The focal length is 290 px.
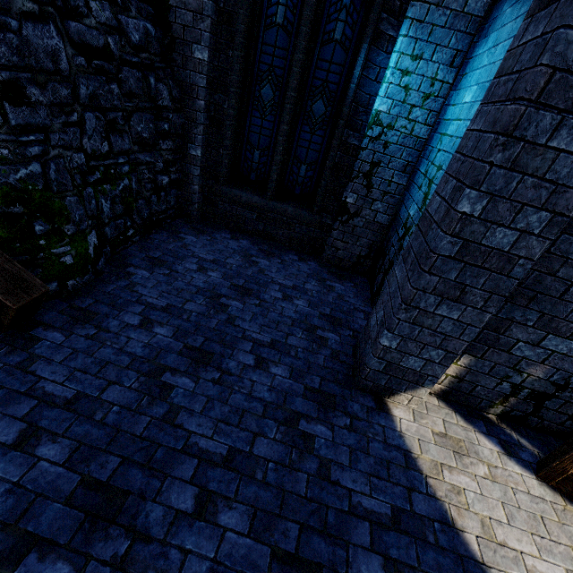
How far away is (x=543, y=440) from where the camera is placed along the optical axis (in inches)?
138

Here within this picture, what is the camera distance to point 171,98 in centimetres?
488

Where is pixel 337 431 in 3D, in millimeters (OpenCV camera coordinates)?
(531, 1500, 2953)

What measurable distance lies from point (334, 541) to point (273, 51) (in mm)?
6657

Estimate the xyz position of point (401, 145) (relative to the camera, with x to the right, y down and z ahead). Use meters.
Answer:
(1.89, -2.32, 4.71)

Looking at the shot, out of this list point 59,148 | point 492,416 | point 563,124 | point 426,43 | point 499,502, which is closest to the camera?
point 563,124

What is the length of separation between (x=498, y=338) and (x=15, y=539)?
432 cm

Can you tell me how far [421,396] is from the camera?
10.9 ft

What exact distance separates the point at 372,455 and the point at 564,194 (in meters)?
2.72

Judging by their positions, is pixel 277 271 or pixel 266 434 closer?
pixel 266 434

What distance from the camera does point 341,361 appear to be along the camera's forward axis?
381 cm

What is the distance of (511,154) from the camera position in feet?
6.64

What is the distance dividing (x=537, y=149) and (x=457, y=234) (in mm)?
719

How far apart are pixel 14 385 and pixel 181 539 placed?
78.7 inches

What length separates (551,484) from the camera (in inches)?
117

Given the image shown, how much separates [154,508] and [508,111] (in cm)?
378

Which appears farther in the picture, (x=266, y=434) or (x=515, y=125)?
(x=266, y=434)

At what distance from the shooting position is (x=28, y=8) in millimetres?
2672

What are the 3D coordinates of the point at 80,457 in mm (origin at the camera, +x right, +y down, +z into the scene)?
(-1616, 1343, 2244)

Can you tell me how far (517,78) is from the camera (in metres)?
2.01

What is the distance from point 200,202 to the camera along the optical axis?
6164 mm

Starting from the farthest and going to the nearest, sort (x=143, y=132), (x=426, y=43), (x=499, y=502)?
(x=143, y=132)
(x=426, y=43)
(x=499, y=502)
